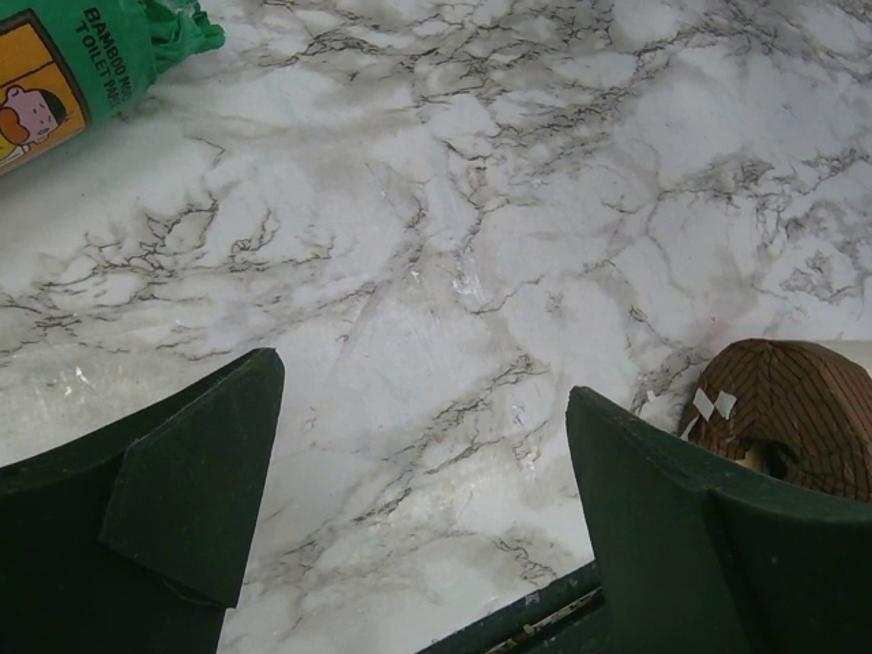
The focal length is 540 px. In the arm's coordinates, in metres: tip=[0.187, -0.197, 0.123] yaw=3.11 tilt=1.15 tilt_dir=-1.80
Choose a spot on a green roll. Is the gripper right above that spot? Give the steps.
Green roll: pixel (79, 60)
Where the gripper would land: (332, 425)
Offset right in the image: about -0.104 m
Offset up in the image: about 0.111 m
Image right, in the arm's axes = (cos(yaw), sin(yaw)) = (cos(3.11), sin(3.11)) = (-1.000, 0.032)
Image up, in the arm's axes = (-sin(yaw), cos(yaw)) = (-0.032, -1.000)
Move = offset right * image right + offset up * image up = -0.104 * (-1.000, 0.032) + 0.111 * (-0.032, -1.000) = (0.100, -0.114) m
Goal = tip + move = (0.187, -0.197) + (0.100, -0.114) = (0.287, -0.311) m
Length of the move = sqrt(0.100^2 + (-0.114)^2) = 0.152 m
Lined up (within 0.02 m)? 0.152 >= 0.02, so no
